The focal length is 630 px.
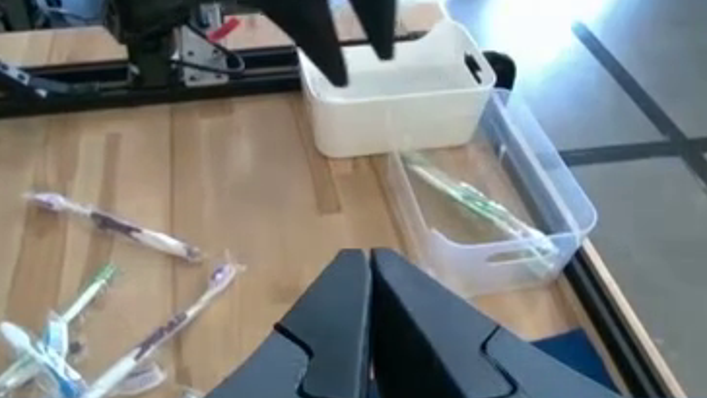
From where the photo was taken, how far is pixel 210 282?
21.85 inches

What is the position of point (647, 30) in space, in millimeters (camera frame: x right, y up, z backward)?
(1166, 673, -2539)

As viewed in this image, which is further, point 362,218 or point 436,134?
point 436,134

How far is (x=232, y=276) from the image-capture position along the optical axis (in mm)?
560

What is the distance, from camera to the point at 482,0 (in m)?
2.665

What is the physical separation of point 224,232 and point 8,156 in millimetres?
262

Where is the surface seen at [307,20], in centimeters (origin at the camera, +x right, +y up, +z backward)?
(-2.6, 10.1, -35.2)

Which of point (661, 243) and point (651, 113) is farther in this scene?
point (651, 113)

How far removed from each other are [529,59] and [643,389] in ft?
6.602

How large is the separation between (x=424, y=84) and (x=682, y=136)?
1650 mm

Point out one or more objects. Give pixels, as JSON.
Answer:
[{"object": "white bin", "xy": [393, 92]}]

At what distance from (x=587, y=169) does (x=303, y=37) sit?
5.687ft

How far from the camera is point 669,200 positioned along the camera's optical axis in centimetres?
186.0

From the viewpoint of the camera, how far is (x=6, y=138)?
67.2cm

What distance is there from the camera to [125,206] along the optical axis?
0.613 m

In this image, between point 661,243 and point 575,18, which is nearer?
point 661,243

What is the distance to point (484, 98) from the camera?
65.6 centimetres

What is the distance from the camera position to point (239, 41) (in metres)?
0.807
